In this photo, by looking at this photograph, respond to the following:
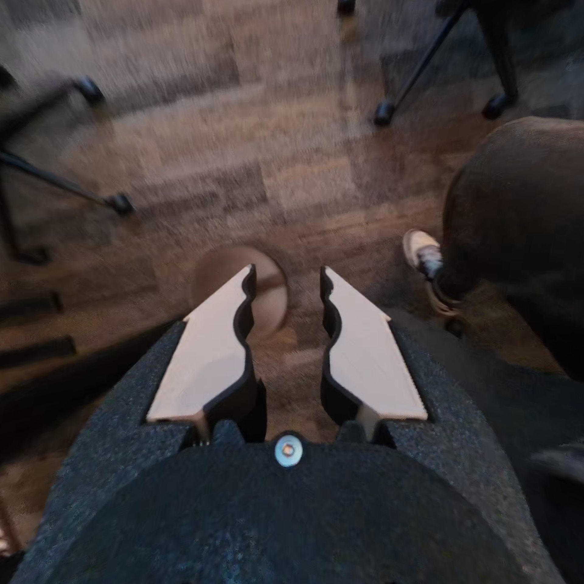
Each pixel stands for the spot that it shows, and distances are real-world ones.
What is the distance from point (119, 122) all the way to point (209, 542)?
4.174 feet

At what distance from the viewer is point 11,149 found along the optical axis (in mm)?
930

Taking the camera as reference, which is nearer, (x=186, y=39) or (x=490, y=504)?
(x=490, y=504)

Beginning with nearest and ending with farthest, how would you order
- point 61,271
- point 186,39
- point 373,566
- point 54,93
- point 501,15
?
point 373,566 → point 501,15 → point 54,93 → point 186,39 → point 61,271

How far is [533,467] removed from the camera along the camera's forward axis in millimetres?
142

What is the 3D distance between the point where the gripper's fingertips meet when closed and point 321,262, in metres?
0.832

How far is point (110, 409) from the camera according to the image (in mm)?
63

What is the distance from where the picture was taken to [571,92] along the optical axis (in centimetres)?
89.0

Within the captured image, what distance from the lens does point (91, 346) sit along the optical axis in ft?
3.360

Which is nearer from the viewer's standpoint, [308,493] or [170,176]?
[308,493]

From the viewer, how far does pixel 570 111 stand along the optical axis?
0.899 m

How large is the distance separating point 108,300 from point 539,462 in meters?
1.241

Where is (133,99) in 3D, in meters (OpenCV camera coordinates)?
(-0.583, -0.710, 0.904)

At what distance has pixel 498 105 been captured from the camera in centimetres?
84.8

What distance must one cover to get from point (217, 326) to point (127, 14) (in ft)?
4.537

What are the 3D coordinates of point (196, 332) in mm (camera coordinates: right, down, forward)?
(-34, 14, 87)

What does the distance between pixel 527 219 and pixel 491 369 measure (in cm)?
15.3

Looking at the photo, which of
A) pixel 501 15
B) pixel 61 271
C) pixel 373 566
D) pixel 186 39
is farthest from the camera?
pixel 61 271

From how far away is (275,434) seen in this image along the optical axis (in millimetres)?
1054

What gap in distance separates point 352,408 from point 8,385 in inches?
63.81

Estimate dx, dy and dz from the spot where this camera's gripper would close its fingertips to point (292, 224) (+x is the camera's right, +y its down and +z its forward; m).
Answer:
(0.001, -0.248, 0.801)

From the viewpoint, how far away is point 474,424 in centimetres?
6.0

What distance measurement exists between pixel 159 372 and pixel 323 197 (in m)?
0.964

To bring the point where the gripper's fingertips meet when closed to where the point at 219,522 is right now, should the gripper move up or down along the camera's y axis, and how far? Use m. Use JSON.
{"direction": "down", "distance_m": 0.054}

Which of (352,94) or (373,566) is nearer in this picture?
(373,566)

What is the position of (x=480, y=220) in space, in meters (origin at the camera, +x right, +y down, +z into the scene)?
(0.222, -0.084, 0.289)

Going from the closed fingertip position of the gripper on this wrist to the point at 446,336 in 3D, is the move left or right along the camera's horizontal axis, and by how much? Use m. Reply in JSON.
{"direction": "right", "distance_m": 0.173}
